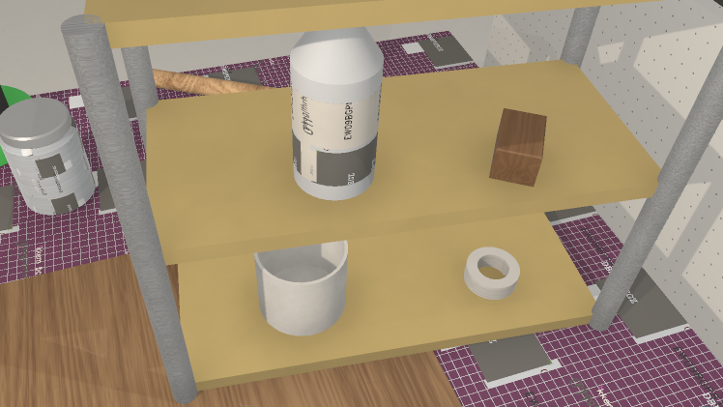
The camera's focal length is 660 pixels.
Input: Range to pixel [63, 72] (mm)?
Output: 2451 millimetres.
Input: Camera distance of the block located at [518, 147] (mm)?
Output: 509 millimetres.
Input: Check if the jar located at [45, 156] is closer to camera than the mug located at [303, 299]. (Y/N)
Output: N.
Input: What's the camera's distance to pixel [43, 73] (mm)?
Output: 2441 millimetres.
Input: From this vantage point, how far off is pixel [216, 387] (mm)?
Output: 602 millimetres.
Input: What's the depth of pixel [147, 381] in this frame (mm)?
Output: 604 millimetres.
